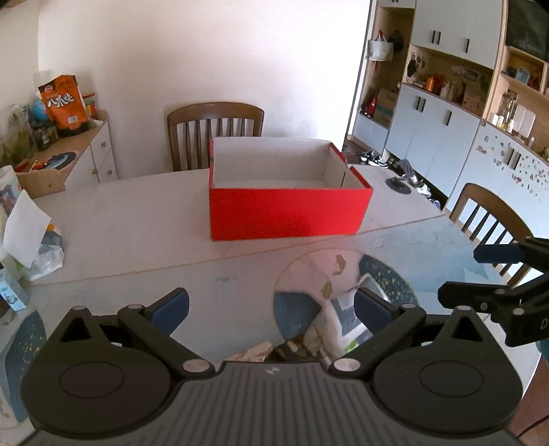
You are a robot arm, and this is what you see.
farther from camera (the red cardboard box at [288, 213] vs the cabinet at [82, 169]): the cabinet
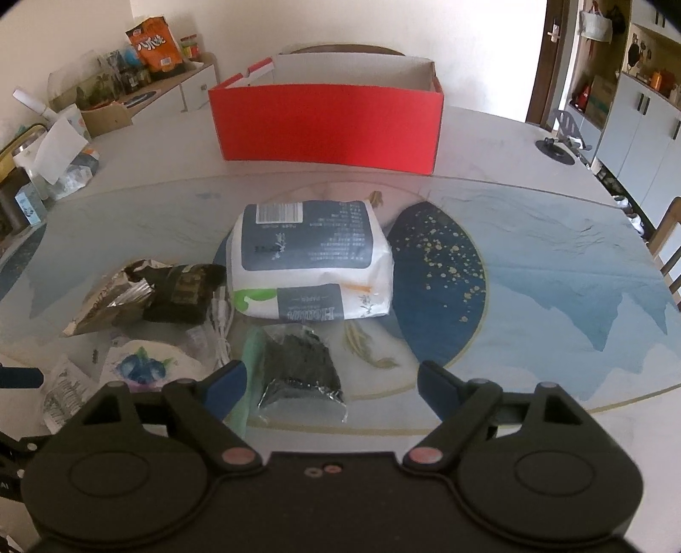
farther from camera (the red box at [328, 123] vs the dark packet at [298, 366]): the red box
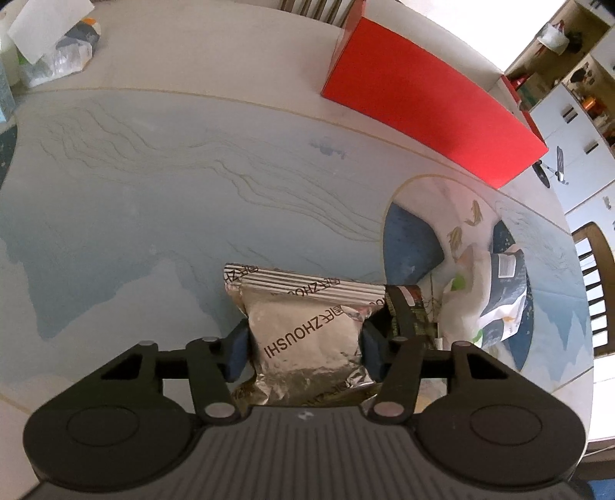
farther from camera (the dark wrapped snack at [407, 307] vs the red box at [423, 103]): the red box
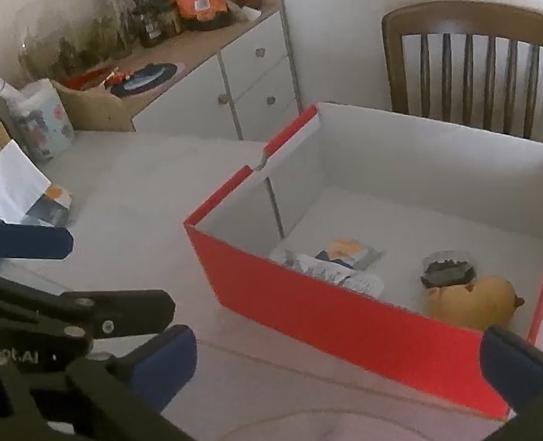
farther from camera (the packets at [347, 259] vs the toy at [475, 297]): the packets
